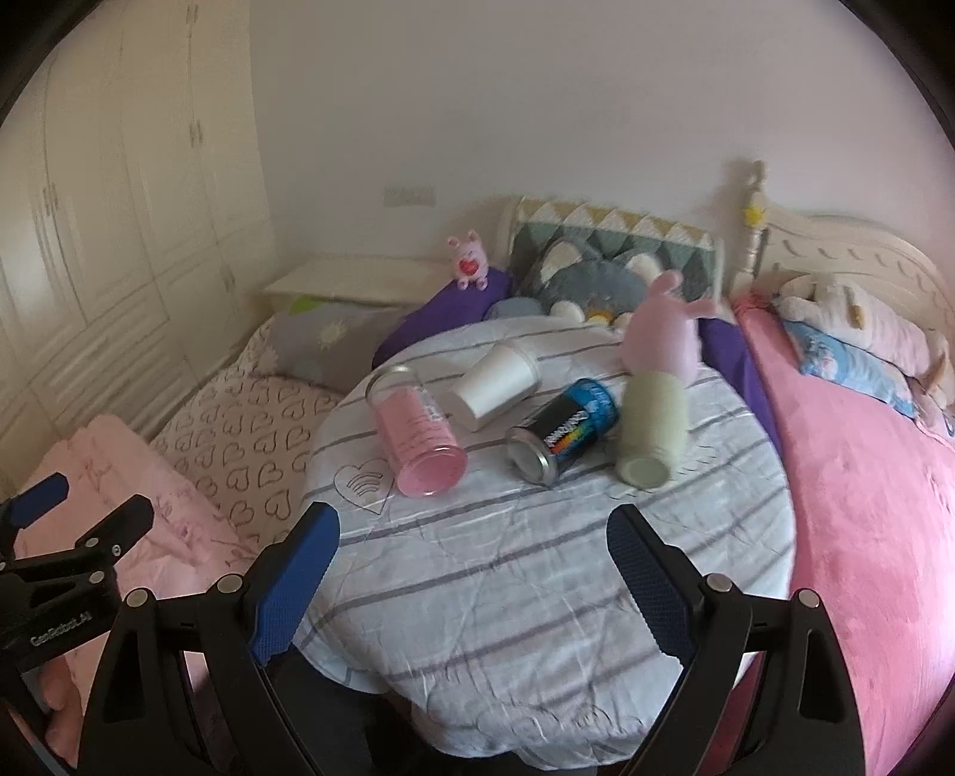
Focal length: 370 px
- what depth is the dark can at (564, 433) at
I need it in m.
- 0.32m
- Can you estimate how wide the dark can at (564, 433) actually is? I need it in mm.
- 57mm
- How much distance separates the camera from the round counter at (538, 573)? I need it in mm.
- 273mm
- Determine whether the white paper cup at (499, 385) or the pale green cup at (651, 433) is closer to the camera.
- the pale green cup
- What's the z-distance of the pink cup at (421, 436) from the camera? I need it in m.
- 0.31m
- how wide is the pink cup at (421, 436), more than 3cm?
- yes
